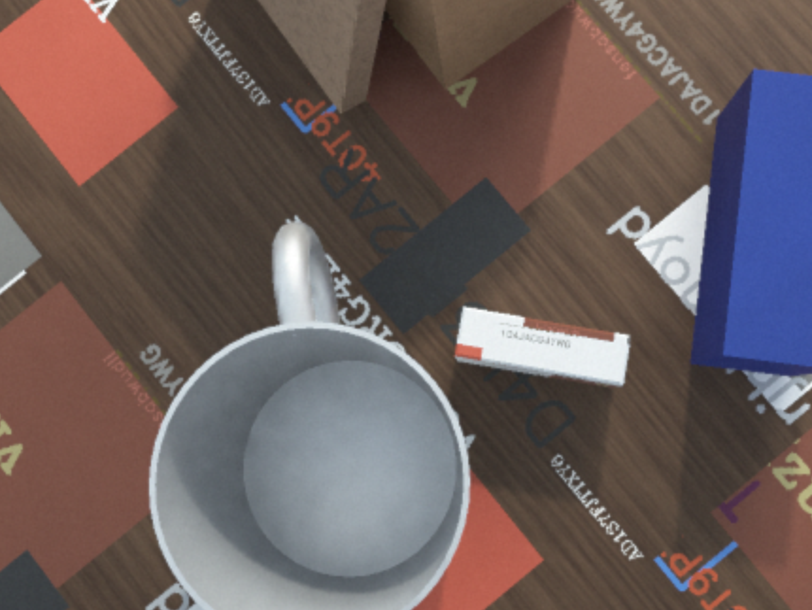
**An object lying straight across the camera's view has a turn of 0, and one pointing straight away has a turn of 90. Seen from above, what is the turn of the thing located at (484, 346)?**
about 10°

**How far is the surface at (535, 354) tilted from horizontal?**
about 0°

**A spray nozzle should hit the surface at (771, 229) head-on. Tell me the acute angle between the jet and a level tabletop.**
about 90°

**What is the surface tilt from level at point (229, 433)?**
about 85°

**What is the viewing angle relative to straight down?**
about 8°

